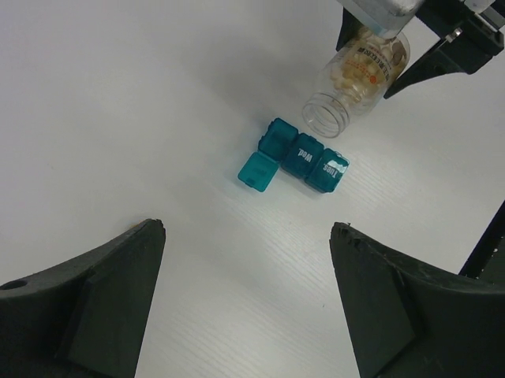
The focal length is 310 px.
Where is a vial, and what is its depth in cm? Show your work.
Position in the image: (357, 78)
Opposite edges: (332, 59), (378, 99)
Size in pixels = sqrt((378 - 332)^2 + (99 - 59)^2) = 61 px
True size ≈ 4.6 cm
Distance from the camera = focal length * true size / size in pixels = 310 * 4.6 / 61 = 23.4 cm
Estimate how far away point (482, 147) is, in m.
0.341
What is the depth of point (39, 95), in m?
0.312
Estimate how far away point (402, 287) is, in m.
0.081
